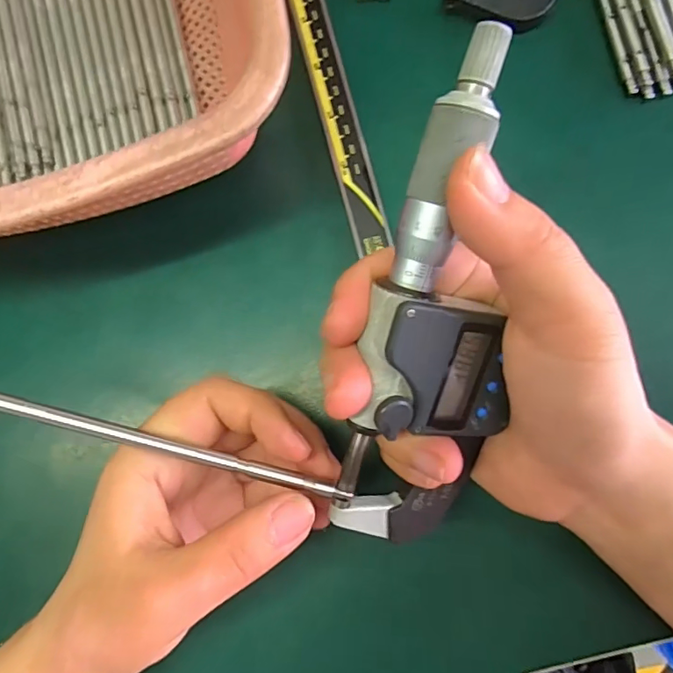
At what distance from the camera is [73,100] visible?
9.58 inches

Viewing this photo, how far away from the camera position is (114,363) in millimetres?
246

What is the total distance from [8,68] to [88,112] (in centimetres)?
4.3

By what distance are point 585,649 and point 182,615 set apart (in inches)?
6.44

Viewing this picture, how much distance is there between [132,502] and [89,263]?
13.3 cm

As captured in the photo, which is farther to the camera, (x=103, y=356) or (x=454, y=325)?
(x=103, y=356)

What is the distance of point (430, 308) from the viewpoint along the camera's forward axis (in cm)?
14.0

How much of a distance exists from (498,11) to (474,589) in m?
0.261

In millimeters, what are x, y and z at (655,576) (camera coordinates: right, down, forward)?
(105, 79, 165)

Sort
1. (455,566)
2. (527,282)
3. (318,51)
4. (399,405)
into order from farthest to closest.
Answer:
(318,51) > (455,566) > (399,405) > (527,282)

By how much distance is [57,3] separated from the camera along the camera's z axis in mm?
251

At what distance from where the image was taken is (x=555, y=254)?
4.95 inches

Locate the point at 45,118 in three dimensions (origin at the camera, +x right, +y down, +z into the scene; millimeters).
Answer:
(-137, -102, 241)

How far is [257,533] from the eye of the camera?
15.4 centimetres

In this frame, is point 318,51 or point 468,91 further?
point 318,51

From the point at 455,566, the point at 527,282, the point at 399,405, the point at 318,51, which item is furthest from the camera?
the point at 318,51

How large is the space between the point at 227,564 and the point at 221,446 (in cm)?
5.0

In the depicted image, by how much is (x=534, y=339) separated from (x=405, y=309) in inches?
1.42

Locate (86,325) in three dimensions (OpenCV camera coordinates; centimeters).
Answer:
(-12.4, -0.5, 25.0)

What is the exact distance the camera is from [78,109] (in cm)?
24.3

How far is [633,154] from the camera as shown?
0.263 metres

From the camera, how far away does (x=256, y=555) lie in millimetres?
153
